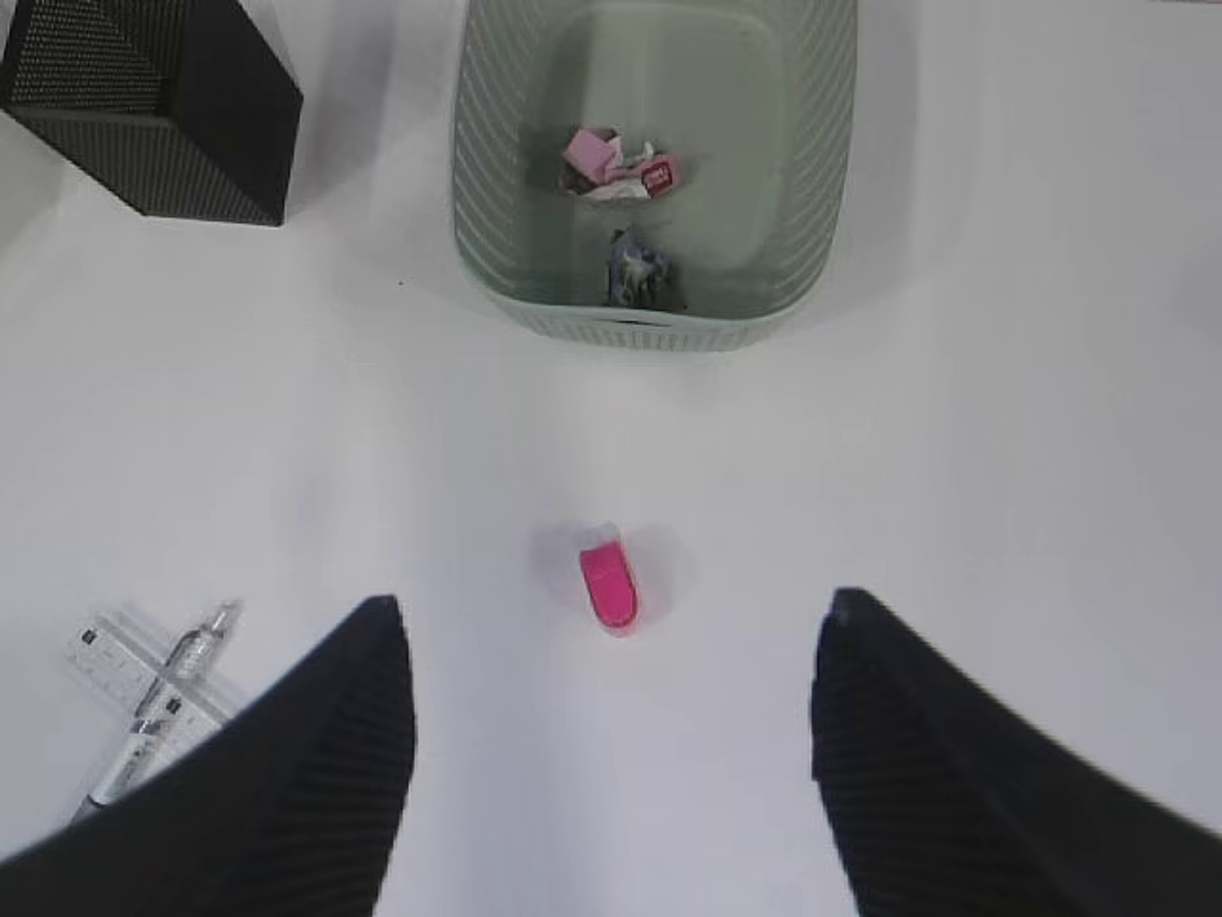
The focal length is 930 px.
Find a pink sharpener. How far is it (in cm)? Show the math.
Location: (604, 564)
Opposite edges: (599, 545), (624, 633)
Span in pixels = sqrt((624 - 599)^2 + (633 - 545)^2) = 91 px
Actual span: about 3.9 cm
Distance from the camera = focal length * actual span / span in pixels = 930 * 3.9 / 91 = 39.9 cm
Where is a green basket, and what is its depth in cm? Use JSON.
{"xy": [736, 85], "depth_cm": 46.5}
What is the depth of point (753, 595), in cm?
41.8
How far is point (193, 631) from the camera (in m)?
0.42
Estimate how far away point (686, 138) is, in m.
0.46
